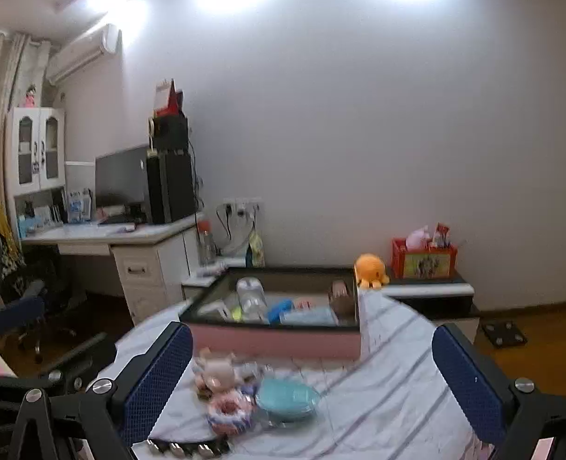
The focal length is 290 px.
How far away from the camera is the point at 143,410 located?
67 mm

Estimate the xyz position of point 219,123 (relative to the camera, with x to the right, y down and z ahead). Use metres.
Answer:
(-0.387, -0.635, 1.600)

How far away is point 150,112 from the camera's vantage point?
167.9 cm

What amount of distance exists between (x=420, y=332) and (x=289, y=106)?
1403 millimetres

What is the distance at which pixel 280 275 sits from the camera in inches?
24.28

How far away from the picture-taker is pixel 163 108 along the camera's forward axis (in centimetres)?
138.0

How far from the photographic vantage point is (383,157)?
1.460 meters

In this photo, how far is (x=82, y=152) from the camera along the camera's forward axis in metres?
1.877

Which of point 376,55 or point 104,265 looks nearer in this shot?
point 376,55

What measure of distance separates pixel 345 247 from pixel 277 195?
48.3 cm

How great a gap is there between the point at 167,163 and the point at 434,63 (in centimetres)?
157.4

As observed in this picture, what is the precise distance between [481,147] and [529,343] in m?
1.224

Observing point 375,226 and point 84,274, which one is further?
point 84,274

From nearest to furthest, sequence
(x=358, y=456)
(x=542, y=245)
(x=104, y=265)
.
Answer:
(x=358, y=456) → (x=542, y=245) → (x=104, y=265)

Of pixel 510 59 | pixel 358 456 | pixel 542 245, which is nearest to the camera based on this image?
pixel 358 456

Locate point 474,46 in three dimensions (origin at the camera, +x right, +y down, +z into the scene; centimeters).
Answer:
(111.4, -114.7, 118.2)

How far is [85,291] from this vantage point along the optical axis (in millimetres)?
2205

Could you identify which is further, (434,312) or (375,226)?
(375,226)

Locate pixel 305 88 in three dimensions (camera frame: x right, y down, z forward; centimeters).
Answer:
(10.9, -79.0, 146.4)

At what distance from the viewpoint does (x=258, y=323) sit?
0.393 m

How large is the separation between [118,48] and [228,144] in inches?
53.76

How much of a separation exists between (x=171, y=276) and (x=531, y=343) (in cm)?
209.8

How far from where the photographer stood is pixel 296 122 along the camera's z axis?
1.513 meters
